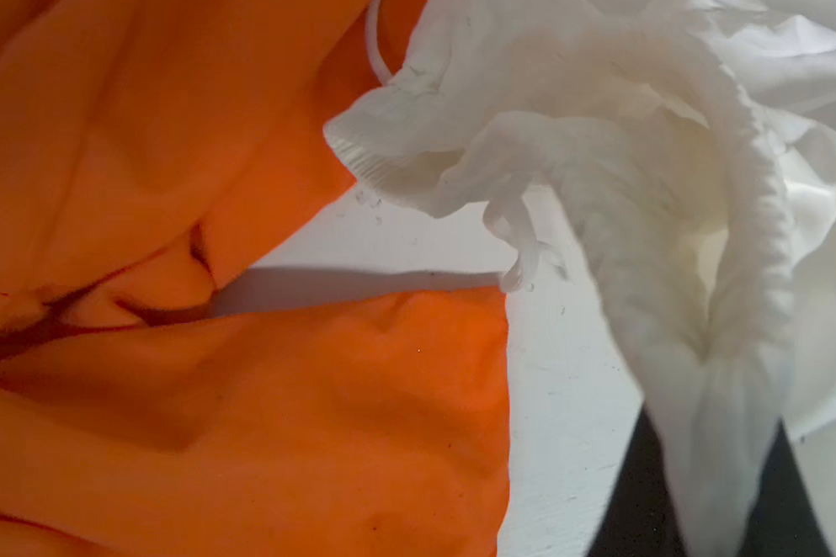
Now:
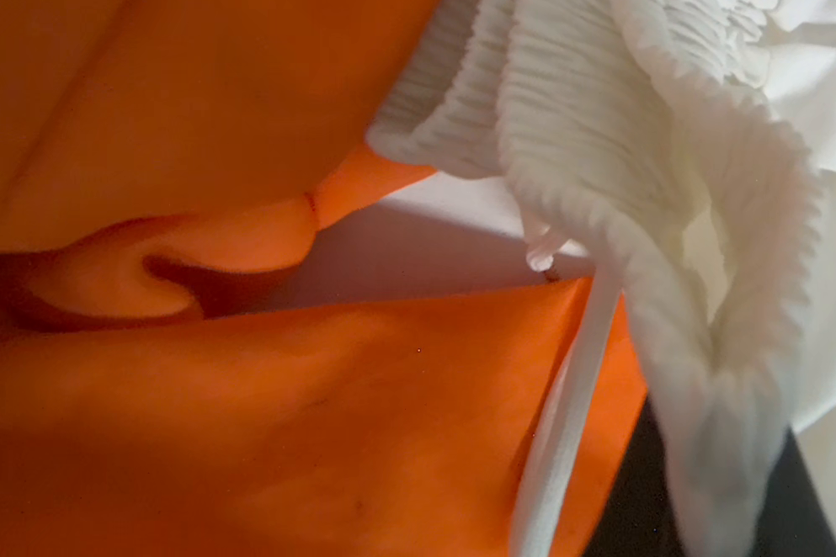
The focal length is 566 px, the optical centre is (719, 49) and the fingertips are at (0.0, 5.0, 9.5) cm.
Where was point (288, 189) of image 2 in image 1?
[179, 254]
